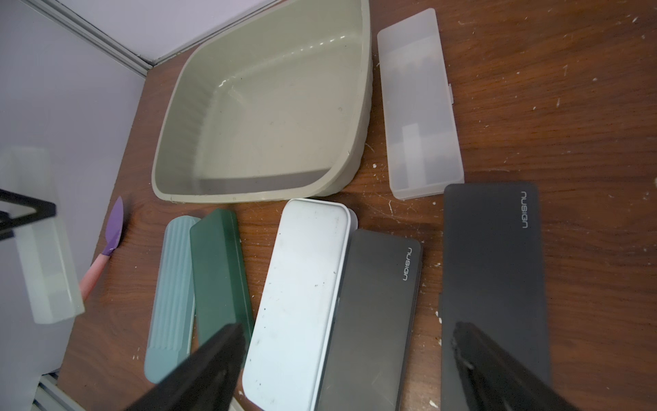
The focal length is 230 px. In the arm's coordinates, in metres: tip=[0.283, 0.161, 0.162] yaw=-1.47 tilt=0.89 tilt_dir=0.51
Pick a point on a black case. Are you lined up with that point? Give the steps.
Black case: pixel (375, 310)
Going straight down, the gripper lands at: (398, 314)
Gap right in the picture: about -0.021 m
Gap up in the picture: about 0.002 m
Picture right, in the arm's axes = (cos(yaw), sin(yaw)) = (cos(-1.47), sin(-1.47)) = (0.101, -0.995)
Picture up, in the arm's axes = (-sin(yaw), cos(yaw)) = (0.995, 0.101)
Move = gap right * picture right + gap up * picture up = -0.021 * (0.101, -0.995) + 0.002 * (0.995, 0.101) = (0.000, 0.021) m
Goal = tip + move = (0.283, 0.161) + (0.000, 0.021) = (0.283, 0.182) m
Distance to move = sqrt(0.000^2 + 0.021^2) = 0.021 m
Lined up (within 0.02 m)? 0.021 >= 0.02, so no
